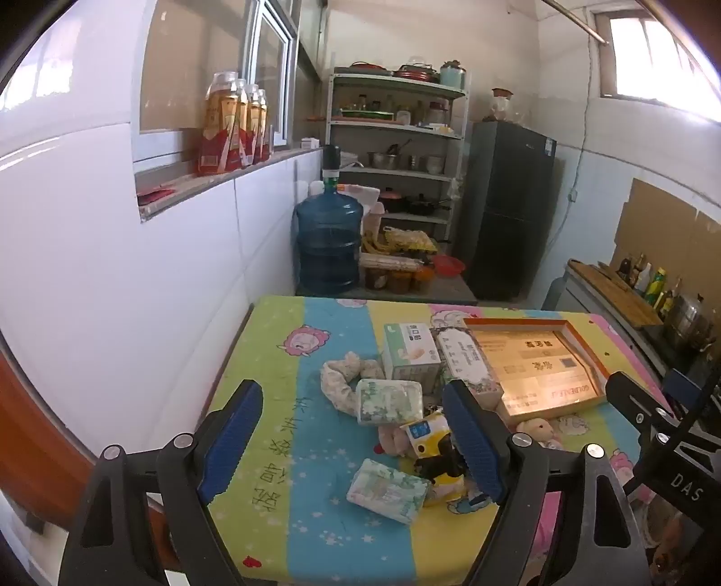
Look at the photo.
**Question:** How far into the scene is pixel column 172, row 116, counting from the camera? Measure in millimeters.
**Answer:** Roughly 289 millimeters.

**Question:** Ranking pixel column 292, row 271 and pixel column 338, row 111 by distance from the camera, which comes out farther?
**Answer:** Pixel column 338, row 111.

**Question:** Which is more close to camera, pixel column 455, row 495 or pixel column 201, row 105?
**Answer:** Pixel column 455, row 495.

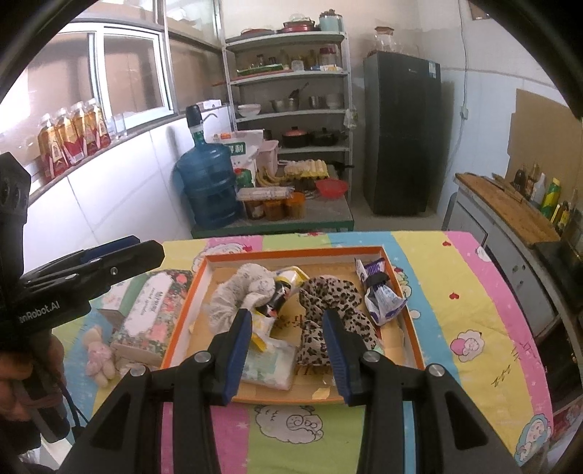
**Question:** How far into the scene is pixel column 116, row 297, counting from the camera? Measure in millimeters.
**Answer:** Roughly 261 millimeters.

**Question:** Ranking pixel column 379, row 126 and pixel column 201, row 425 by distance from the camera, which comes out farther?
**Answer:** Pixel column 379, row 126.

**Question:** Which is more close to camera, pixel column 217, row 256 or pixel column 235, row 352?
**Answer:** Pixel column 235, row 352.

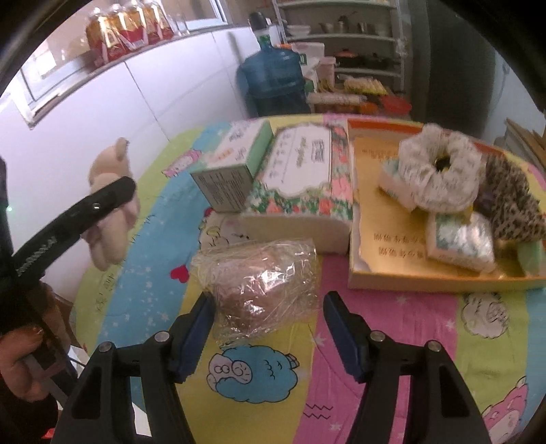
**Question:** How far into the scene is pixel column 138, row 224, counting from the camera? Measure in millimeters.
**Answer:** Roughly 281 millimeters.

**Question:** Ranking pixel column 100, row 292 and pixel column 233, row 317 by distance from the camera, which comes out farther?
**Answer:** Pixel column 100, row 292.

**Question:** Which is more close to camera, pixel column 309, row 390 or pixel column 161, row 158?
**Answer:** Pixel column 309, row 390.

